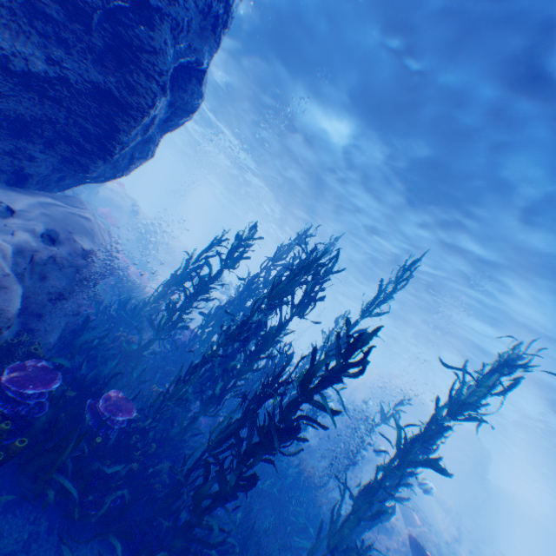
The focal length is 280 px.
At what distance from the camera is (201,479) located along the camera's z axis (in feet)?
22.7

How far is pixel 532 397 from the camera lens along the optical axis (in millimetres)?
19984

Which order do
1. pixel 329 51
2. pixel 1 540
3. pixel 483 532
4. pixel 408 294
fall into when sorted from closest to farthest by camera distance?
pixel 1 540 < pixel 329 51 < pixel 408 294 < pixel 483 532

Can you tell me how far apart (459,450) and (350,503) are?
17944 millimetres

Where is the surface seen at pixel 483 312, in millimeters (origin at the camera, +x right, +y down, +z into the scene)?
(11715, 1957, 15852)

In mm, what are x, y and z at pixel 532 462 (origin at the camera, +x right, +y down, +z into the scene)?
(32049, 23284, 35062)

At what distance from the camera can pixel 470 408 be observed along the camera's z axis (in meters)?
6.02

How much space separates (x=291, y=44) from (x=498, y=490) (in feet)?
169

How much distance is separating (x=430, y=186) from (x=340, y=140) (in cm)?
466

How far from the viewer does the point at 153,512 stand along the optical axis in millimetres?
5062

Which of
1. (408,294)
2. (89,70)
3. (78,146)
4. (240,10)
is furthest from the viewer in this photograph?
(408,294)

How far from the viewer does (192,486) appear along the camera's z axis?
5.95 meters

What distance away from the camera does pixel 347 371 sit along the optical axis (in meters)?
4.76

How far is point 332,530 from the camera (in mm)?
5730

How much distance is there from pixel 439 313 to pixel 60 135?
22.6m

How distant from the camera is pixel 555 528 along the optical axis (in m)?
35.2

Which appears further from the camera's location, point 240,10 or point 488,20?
point 240,10

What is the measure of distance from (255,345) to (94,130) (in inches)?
229

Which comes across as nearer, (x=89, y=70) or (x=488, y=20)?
(x=89, y=70)

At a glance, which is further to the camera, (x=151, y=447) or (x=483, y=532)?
(x=483, y=532)

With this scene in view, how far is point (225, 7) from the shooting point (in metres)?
5.57

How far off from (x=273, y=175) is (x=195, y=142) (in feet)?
52.0

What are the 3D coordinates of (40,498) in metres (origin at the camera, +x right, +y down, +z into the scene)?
(-3.76, 3.48, 4.39)
